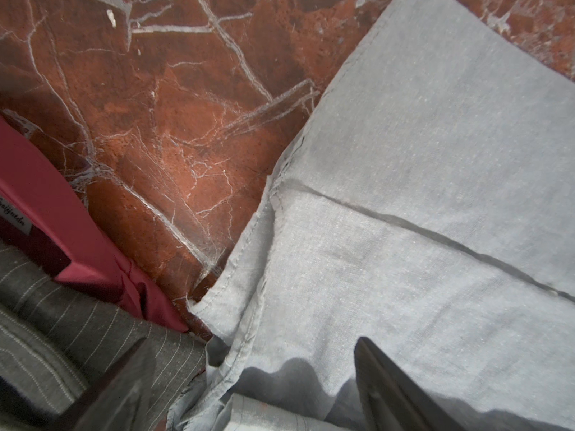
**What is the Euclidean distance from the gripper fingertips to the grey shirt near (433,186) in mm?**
139mm.

